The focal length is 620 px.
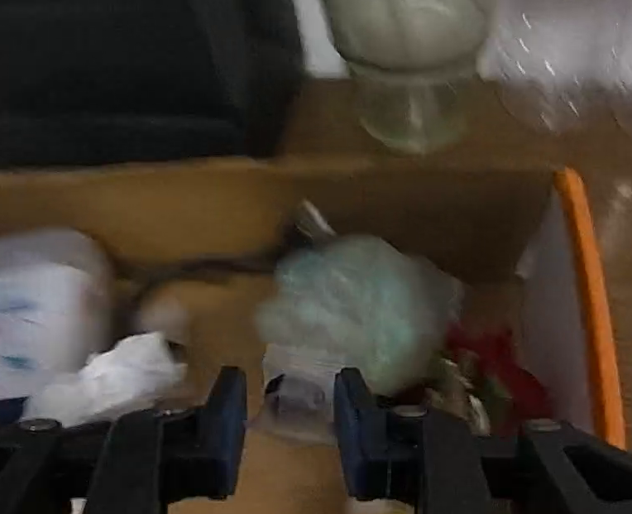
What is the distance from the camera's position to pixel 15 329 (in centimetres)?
21.6

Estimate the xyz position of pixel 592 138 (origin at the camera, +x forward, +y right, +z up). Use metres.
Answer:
(0.289, 0.142, 0.059)

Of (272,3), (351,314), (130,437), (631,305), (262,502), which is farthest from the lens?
(272,3)

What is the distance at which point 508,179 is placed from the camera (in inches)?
7.69

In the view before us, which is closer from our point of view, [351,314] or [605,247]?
[351,314]

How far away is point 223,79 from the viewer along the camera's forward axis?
0.22 meters

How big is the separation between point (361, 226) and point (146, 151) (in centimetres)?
10.3

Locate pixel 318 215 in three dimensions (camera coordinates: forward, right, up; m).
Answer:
(0.204, 0.001, 0.014)

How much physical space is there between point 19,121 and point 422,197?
18.9 cm

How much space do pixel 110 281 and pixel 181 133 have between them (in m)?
0.07

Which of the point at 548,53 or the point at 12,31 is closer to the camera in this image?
the point at 12,31

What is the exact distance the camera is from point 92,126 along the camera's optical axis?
253 mm

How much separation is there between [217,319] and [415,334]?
98 millimetres

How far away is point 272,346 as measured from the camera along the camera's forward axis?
20.5 centimetres

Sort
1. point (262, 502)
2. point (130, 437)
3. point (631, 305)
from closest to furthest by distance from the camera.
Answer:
point (130, 437), point (262, 502), point (631, 305)

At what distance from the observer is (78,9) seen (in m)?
0.20

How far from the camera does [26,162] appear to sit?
0.28 metres

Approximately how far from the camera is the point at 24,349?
0.21m

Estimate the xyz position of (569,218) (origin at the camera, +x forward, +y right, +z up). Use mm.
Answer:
(184, 80, 12)

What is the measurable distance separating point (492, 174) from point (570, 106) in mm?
137

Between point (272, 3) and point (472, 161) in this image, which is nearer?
point (472, 161)

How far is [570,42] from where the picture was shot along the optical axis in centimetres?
25.9
